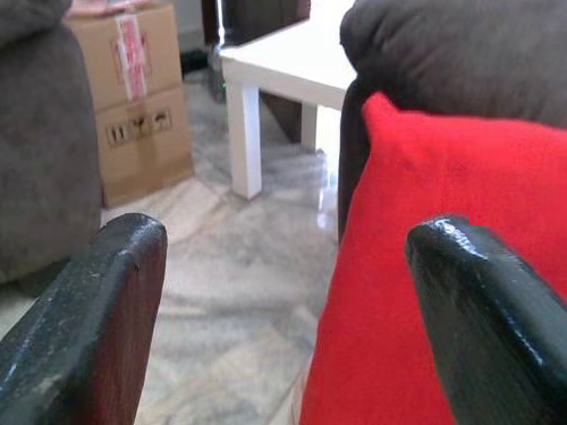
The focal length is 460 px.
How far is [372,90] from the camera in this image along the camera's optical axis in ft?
1.35

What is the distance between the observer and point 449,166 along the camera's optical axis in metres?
0.28

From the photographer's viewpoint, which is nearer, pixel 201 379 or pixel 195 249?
pixel 201 379

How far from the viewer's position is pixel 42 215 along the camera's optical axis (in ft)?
2.33

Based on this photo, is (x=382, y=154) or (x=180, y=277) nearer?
(x=382, y=154)

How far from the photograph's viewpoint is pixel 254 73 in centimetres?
82.5

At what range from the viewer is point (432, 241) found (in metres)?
0.09

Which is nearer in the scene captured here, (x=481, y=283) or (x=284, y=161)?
(x=481, y=283)

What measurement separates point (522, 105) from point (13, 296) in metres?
0.84

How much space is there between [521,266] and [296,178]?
1.02 m

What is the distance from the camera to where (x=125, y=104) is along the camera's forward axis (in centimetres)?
90.7

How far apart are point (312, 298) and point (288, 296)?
42 millimetres

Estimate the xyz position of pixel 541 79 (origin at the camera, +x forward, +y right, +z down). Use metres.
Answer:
(0.322, 0.175, -0.091)

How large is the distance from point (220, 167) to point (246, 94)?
29.1cm

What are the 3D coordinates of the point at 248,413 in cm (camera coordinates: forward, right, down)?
(64.6, -5.0, 28.2)

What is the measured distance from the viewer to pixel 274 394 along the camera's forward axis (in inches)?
26.33

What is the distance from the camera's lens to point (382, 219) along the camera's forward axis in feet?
0.94

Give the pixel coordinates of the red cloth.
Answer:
(388, 315)
